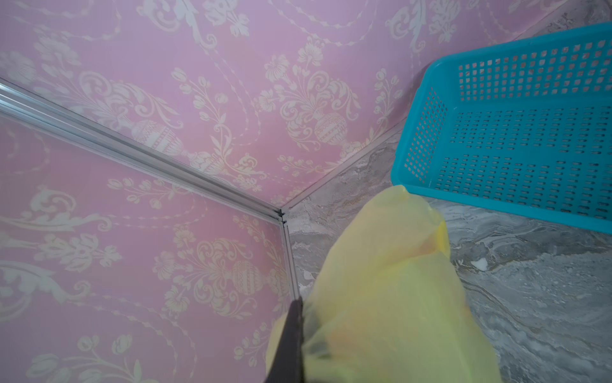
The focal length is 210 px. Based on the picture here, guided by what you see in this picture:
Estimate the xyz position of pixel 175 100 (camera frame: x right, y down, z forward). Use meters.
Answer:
(-0.244, -0.155, 0.409)

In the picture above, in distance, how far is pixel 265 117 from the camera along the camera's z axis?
0.474 m

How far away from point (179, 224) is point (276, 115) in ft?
1.021

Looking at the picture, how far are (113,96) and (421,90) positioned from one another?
56.9cm

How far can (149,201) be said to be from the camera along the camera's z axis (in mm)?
446

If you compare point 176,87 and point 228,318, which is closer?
point 176,87

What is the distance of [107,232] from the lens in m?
0.365

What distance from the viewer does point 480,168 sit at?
0.397 metres

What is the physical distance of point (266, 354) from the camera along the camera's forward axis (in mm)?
476

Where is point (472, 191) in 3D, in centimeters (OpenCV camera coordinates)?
(31.0, 0.5, 39.2)

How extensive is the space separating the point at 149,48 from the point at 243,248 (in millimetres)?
439

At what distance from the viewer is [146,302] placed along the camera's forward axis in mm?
359

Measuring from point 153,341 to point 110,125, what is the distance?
0.377 meters

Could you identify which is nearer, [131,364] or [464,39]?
[131,364]

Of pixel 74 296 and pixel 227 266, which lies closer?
pixel 74 296

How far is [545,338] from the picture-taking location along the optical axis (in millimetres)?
287

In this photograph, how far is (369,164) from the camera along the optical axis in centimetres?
55.6
